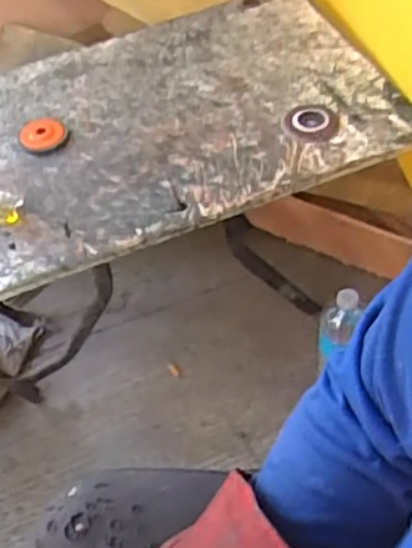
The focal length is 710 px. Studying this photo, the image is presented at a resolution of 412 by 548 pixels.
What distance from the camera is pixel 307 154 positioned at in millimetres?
987

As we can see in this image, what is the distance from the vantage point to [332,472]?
0.473m

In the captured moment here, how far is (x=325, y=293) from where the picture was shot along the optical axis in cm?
138.2

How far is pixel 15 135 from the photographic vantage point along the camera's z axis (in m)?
1.068

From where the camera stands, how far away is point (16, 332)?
53.94 inches

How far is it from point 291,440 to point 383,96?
0.699 metres

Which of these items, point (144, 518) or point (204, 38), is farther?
point (204, 38)

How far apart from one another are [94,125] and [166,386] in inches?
19.19

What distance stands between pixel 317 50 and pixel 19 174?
20.07 inches

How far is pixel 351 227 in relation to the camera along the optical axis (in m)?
1.300

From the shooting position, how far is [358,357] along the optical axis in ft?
1.541

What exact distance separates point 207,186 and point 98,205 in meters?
0.150

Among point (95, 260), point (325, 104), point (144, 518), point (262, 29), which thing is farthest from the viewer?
point (262, 29)

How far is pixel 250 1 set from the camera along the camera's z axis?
1.265 m

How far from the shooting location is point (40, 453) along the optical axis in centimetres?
121.2

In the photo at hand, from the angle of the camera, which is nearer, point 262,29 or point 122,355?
point 262,29

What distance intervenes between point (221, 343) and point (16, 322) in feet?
1.340

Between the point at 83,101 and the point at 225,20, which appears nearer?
the point at 83,101

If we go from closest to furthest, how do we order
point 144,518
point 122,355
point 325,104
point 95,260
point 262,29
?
1. point 144,518
2. point 95,260
3. point 325,104
4. point 262,29
5. point 122,355

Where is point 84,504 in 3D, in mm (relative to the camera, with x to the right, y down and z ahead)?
(-104, 198, 592)

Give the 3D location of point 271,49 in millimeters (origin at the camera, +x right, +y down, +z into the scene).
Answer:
(105, -359, 1153)

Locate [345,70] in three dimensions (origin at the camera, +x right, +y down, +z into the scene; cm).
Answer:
(21.4, -31.2, 110.9)

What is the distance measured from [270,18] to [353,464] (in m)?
0.930
